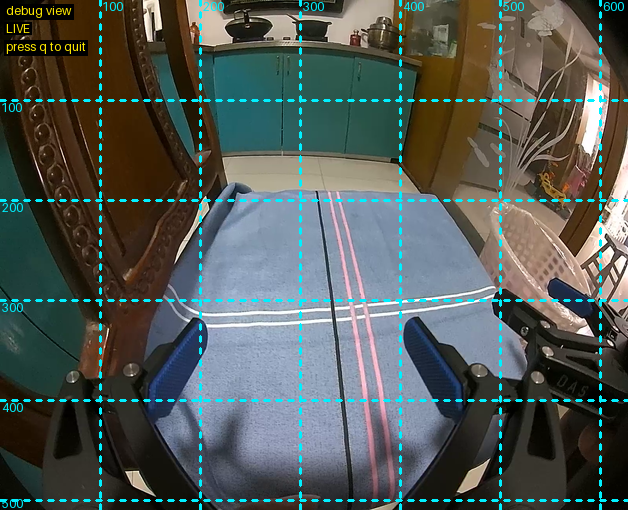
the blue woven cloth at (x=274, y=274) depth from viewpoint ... 27.3 centimetres
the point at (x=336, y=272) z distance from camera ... 27.9 centimetres
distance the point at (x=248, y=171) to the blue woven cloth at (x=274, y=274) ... 122.9 centimetres
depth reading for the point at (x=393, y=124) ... 135.2 centimetres
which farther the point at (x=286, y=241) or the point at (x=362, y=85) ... The point at (x=362, y=85)
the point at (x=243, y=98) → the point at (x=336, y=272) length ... 139.4 centimetres
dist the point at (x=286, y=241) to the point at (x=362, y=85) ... 136.6 centimetres
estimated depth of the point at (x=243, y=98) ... 120.8 centimetres
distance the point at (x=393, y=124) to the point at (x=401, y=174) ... 34.3 centimetres
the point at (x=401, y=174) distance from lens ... 145.7 centimetres
